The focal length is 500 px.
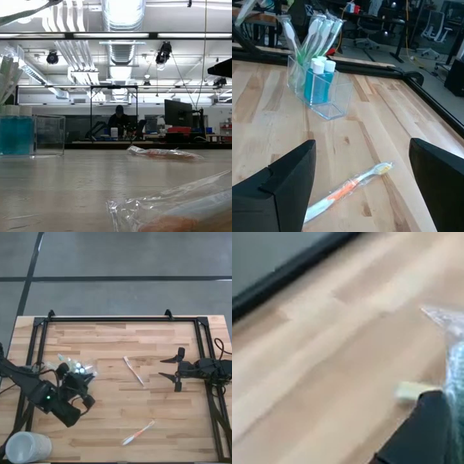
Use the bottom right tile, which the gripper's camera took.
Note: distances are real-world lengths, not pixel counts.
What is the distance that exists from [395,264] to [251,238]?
6.068 feet

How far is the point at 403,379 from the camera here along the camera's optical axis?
1.516 feet

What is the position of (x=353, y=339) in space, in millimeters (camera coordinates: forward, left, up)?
(515, -7, 9)

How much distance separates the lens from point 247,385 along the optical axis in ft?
1.64

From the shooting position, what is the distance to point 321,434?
439 millimetres

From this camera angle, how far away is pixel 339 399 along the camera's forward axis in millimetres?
463

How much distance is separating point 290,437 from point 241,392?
0.08 meters

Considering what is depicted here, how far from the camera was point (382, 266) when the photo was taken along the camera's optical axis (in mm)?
592

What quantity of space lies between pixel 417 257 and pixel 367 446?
265mm

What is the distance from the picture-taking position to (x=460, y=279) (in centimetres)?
54.4

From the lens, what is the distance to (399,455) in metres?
0.08

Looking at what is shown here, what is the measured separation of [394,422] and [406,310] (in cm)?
14.4

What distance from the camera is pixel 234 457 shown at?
443 millimetres

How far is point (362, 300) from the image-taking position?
55.5cm

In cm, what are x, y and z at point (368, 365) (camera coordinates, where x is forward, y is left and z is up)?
(48.4, -2.1, -1.7)

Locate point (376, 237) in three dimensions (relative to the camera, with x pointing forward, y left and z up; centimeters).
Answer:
(63.7, -3.8, 14.3)
